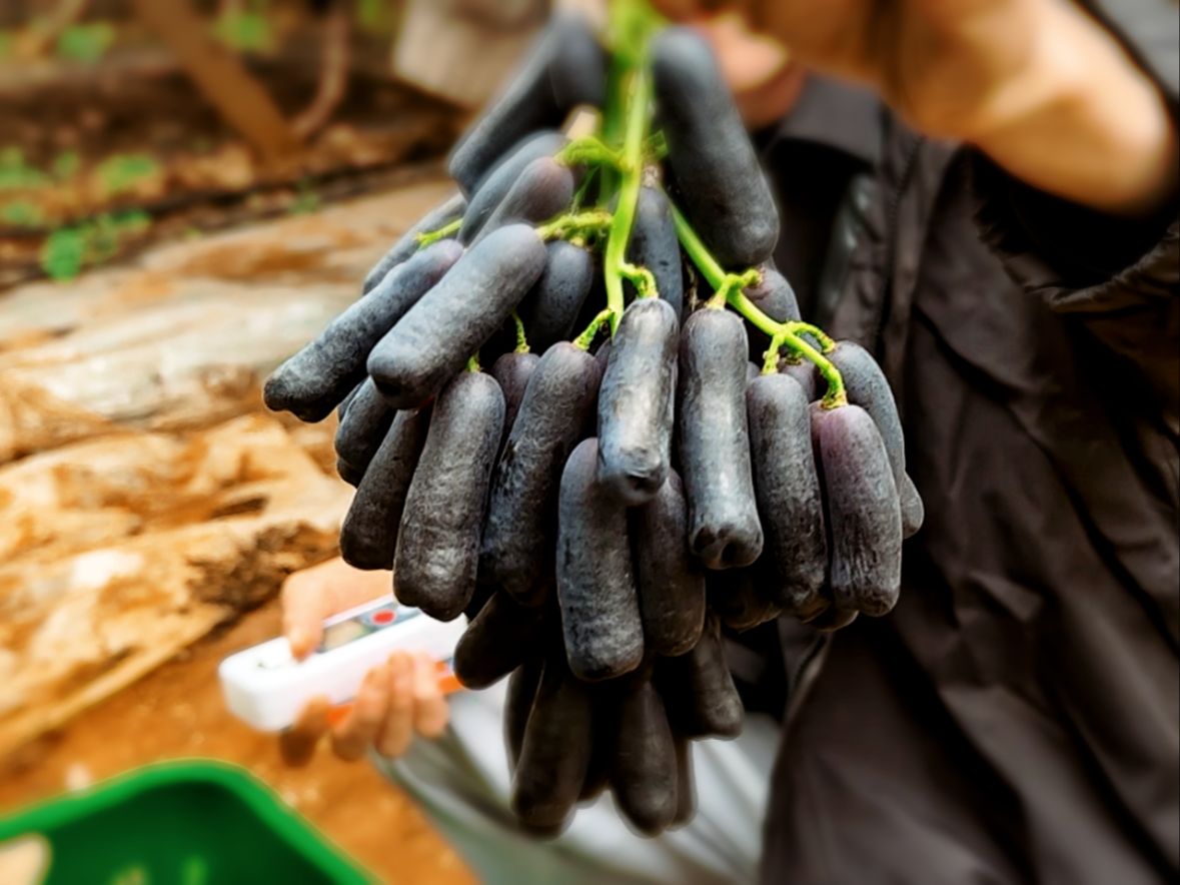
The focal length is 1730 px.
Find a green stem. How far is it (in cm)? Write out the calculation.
Location: (629, 183)
Opposite edges: (613, 331), (644, 53)
Size in the image = √((644 - 613)² + (331 - 53)²) = 280 px
Actual size ≈ 5.3 cm
Depth = focal length · actual size / size in the image = 1730 · 5.3 / 280 = 32.7 cm
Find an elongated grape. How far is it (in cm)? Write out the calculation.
Location: (534, 471)
Opposite edges: (504, 587), (570, 343)
Size in the image = √((570 - 504)² + (587 - 343)²) = 253 px
Actual size ≈ 4.7 cm
Depth = focal length · actual size / size in the image = 1730 · 4.7 / 253 = 32.1 cm
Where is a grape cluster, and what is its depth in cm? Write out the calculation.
Location: (608, 430)
Opposite edges: (566, 18), (650, 832)
Size in the image = √((650 - 566)² + (832 - 18)²) = 818 px
Actual size ≈ 15.5 cm
Depth = focal length · actual size / size in the image = 1730 · 15.5 / 818 = 32.8 cm
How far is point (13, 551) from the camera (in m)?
0.41
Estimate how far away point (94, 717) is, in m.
0.42
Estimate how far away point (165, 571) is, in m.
0.41
